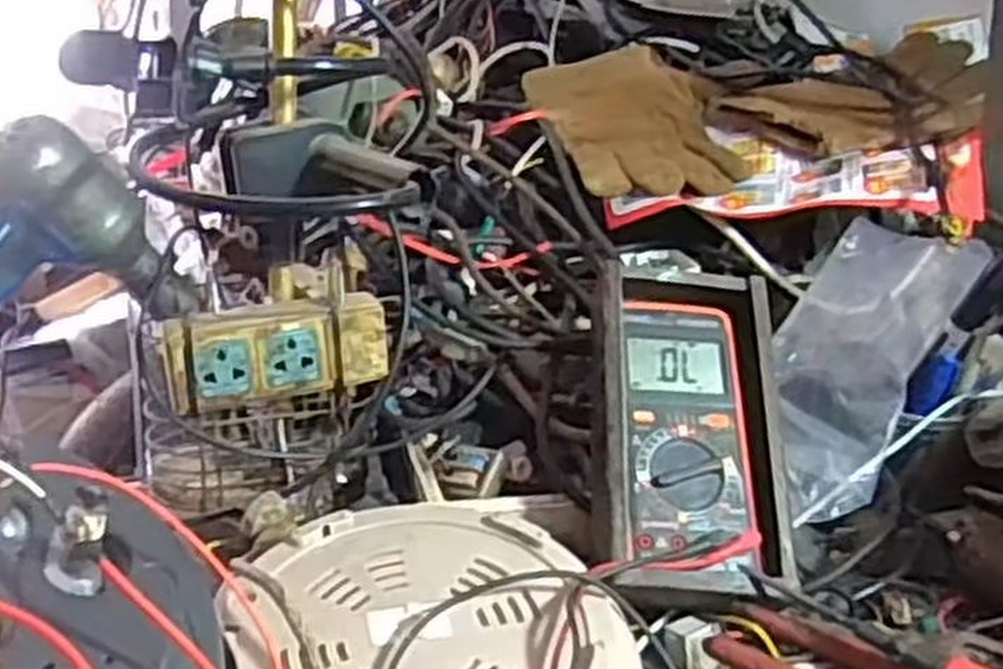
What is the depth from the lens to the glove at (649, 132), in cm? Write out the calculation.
Edges: (524, 76), (747, 176)
Actual size parallel to the image plane ≈ 20.9 cm
Size in the image = √((747 - 524)² + (176 - 76)²) = 244 px
Focal length ≈ 1060 px
Depth = focal length × actual size / size in the image = 1060 × 20.9 / 244 = 90.8 cm
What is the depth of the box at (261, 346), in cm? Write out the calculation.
Edges: (164, 369), (387, 335)
Actual size parallel to the image plane ≈ 14.0 cm
Size in the image = √((387 - 164)² + (369 - 335)²) = 226 px
Depth = focal length × actual size / size in the image = 1060 × 14.0 / 226 = 65.7 cm
